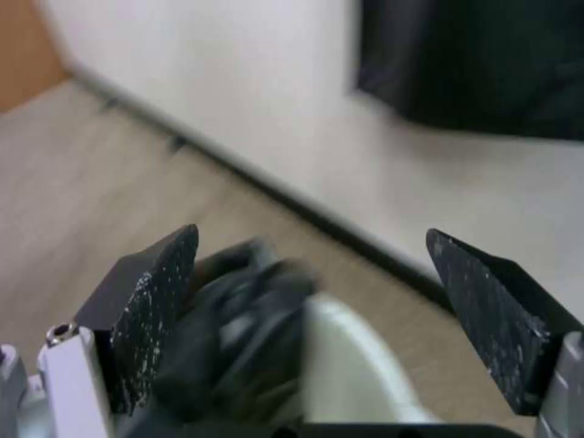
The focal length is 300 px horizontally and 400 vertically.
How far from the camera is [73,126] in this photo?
112.1 centimetres

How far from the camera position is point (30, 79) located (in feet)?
4.231

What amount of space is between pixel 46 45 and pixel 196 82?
1.037 meters

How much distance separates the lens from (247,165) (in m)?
0.794

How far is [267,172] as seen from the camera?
29.62 inches

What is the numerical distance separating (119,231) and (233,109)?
15.73 inches

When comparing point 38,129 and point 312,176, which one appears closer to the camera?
point 312,176

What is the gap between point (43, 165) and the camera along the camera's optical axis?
100.1cm

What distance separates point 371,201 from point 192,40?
49.8 centimetres

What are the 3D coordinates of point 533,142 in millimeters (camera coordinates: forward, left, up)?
(360, -299, 71)

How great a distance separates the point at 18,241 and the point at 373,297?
957 mm

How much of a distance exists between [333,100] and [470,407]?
45.8 centimetres

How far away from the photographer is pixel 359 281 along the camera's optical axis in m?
0.642

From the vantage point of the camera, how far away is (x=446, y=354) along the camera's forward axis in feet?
1.767

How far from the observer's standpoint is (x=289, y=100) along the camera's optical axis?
0.590 m

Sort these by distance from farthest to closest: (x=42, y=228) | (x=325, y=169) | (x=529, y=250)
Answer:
1. (x=42, y=228)
2. (x=325, y=169)
3. (x=529, y=250)

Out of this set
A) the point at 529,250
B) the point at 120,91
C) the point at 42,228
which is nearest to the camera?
the point at 529,250

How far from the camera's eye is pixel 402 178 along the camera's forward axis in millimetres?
509

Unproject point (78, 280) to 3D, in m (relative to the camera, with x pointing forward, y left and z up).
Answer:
(0.714, 0.521, -0.114)

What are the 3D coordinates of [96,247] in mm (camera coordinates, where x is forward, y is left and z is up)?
(767, 513, -56)

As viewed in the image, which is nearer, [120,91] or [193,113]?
[193,113]

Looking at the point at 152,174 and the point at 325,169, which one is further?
the point at 152,174
